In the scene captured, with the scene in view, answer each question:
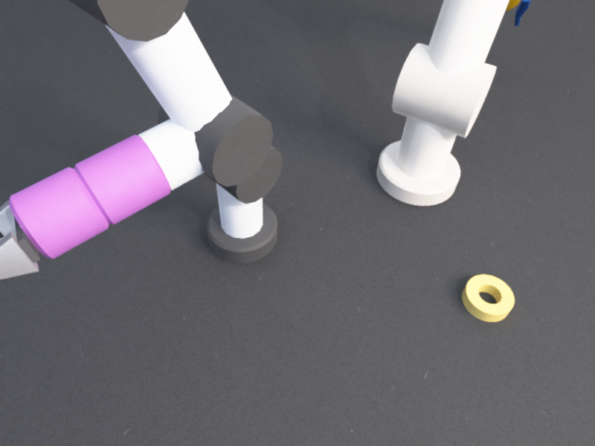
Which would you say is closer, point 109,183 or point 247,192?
point 109,183

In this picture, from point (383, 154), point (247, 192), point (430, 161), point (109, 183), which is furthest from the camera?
point (383, 154)

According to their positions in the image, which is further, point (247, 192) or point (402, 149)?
point (402, 149)

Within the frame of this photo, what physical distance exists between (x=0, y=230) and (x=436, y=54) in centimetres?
56.3

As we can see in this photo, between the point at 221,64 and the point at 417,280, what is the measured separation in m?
0.655

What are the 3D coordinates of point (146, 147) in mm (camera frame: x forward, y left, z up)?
(441, 139, 69)

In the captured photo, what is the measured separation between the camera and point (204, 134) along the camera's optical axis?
1.472 ft

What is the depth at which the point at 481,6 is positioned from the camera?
23.77 inches

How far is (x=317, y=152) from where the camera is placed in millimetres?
873

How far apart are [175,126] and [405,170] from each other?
44.4cm

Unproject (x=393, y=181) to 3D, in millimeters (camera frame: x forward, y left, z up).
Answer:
(785, -156, 69)

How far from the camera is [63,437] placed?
539 millimetres

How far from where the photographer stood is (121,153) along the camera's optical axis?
1.432 feet

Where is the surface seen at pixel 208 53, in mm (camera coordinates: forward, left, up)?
(1081, 200, 382)

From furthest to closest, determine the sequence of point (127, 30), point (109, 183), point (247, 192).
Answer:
point (247, 192) → point (109, 183) → point (127, 30)

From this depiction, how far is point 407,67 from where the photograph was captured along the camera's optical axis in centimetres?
66.9

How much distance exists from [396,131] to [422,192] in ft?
0.655

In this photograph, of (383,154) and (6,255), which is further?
(383,154)

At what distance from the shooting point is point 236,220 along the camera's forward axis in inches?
26.10

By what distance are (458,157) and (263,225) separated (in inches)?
15.95

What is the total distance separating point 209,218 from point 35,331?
271 millimetres

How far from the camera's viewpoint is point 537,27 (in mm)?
1221

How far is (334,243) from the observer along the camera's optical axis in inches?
29.01
